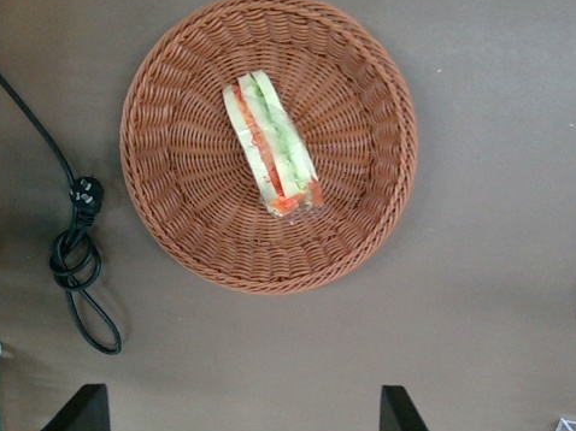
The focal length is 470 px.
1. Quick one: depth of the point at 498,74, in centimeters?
48.7 cm.
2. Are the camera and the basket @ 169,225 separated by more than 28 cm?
yes
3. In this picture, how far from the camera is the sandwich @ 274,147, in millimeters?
Close to 419 mm.
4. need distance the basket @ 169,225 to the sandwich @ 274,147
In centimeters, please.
~15.7 cm
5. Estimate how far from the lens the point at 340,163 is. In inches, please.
The depth is 19.7 in.
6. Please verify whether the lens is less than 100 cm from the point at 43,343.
yes
